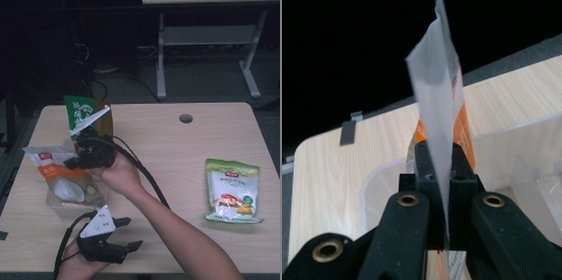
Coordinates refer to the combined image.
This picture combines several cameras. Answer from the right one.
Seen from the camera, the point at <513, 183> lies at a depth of 27.8 centimetres.
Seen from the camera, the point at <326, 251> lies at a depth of 5.6 centimetres.
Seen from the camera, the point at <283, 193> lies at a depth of 110.2 centimetres.
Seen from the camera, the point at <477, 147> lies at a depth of 22.2 centimetres.
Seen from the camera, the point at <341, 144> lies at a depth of 36.4 centimetres.
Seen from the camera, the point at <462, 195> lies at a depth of 7.7 centimetres.
